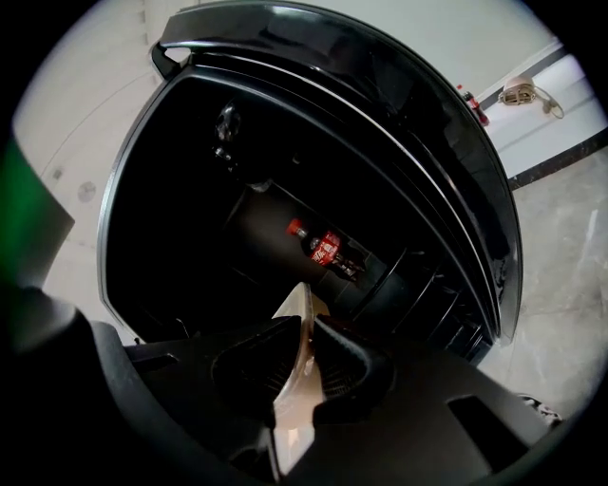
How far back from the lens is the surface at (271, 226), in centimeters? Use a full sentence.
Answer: The surface at (271, 226) lies at roughly 41.9 centimeters from the camera.
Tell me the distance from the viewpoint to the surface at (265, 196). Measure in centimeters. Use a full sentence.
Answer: The range from the camera to the surface at (265, 196) is 40.5 centimeters.
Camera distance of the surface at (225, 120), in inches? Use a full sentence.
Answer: Along the camera's viewing axis, the surface at (225, 120) is 4.7 inches out.
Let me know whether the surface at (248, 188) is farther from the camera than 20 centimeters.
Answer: Yes.
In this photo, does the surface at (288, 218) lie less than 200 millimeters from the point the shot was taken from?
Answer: No.
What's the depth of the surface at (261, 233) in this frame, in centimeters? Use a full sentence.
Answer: The distance between the lens and the surface at (261, 233) is 42.2 centimeters.
